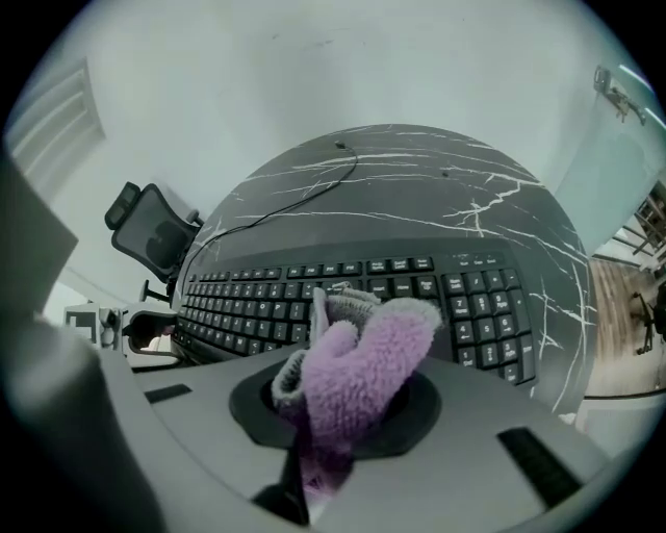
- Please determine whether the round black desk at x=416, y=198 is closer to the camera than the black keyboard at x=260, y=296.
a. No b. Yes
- a. No
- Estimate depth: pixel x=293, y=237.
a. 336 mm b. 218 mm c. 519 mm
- b. 218 mm
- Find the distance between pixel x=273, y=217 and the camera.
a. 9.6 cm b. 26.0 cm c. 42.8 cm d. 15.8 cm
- b. 26.0 cm
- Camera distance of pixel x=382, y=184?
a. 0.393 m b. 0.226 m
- b. 0.226 m
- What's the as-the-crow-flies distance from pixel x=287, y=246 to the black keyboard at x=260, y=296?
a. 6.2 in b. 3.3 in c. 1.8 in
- b. 3.3 in
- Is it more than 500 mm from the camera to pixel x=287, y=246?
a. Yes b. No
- b. No
